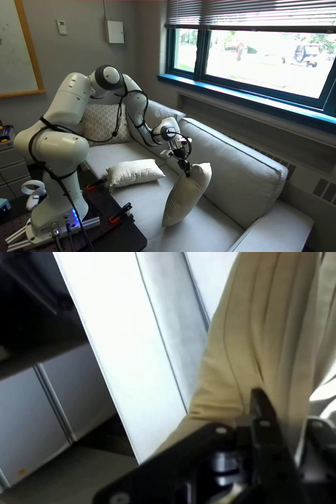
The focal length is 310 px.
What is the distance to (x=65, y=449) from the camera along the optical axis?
144.9 centimetres

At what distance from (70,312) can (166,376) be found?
3.287 ft

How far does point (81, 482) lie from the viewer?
1.234 metres

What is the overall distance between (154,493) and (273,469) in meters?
0.035

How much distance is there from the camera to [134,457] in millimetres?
1290

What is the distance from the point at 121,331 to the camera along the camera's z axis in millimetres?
611

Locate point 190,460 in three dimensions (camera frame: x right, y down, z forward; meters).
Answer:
(0.007, 0.027, 0.102)

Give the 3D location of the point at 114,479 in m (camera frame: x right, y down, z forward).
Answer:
(-0.195, 0.376, 1.193)

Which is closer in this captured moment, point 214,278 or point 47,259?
point 214,278

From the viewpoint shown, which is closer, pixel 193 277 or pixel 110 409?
pixel 193 277

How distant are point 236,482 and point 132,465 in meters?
1.150

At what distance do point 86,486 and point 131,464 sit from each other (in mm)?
177

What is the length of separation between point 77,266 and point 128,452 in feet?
2.934

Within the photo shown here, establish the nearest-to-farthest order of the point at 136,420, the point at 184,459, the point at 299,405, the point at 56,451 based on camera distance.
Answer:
the point at 184,459
the point at 299,405
the point at 136,420
the point at 56,451

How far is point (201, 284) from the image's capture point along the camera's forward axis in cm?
58.6

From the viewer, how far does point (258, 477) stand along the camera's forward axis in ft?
0.281

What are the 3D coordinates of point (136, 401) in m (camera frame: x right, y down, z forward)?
(-0.066, 0.050, 0.681)

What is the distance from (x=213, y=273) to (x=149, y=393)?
260mm

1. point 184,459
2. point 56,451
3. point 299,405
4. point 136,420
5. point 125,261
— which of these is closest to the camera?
point 184,459

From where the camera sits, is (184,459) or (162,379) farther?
(162,379)

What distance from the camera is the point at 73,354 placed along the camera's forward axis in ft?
4.567

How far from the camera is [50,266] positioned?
54.74 inches

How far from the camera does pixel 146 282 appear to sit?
53.0cm
